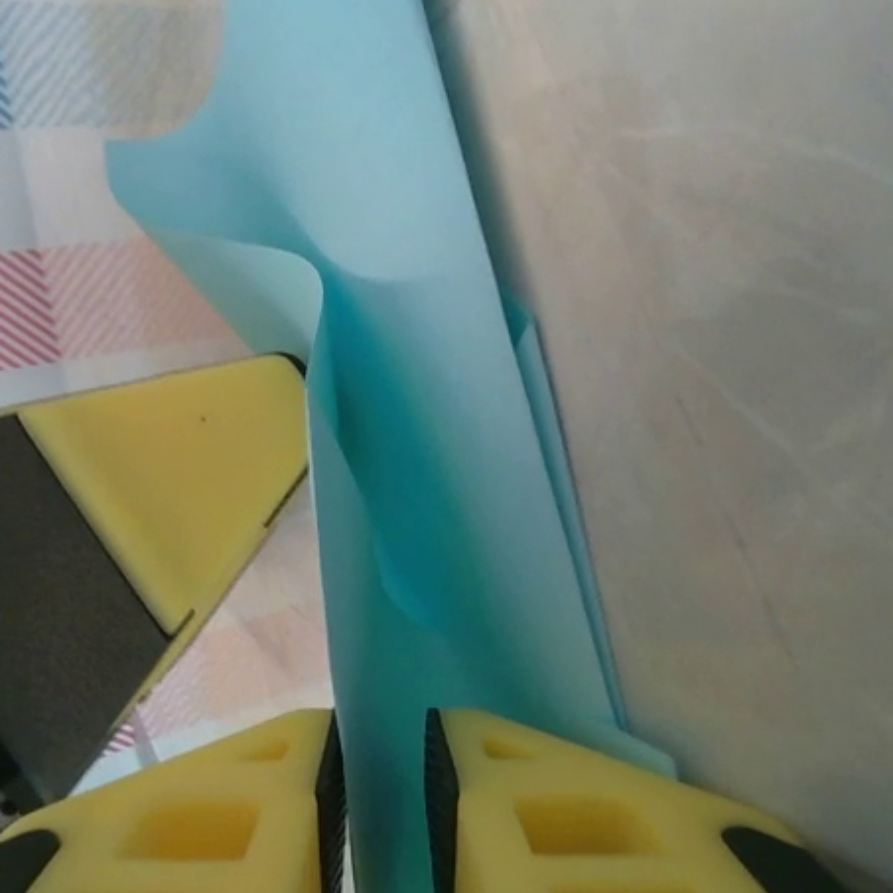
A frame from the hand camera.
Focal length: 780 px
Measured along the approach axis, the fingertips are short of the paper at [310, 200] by 1.6 inches.
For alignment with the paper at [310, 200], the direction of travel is left.
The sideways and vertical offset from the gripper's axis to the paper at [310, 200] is 0.4 inches left and 2.2 inches up.
